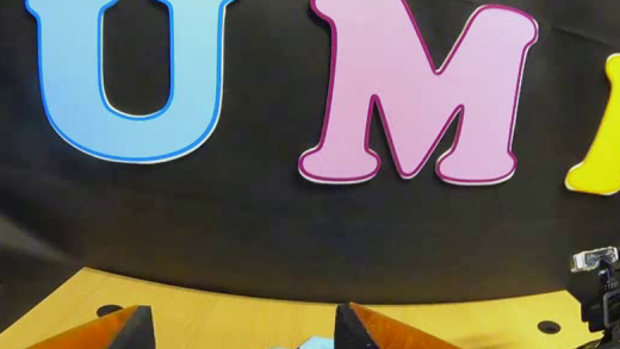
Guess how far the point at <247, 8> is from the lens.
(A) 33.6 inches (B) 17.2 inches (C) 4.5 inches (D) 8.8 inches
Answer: (B)
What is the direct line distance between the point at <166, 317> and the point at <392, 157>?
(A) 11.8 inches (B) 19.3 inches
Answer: (B)
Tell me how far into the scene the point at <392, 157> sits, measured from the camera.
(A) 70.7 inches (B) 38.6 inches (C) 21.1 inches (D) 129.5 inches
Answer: (C)
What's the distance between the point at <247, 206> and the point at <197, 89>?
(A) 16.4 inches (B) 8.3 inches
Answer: (B)
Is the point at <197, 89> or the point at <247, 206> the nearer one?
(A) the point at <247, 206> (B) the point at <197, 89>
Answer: (B)
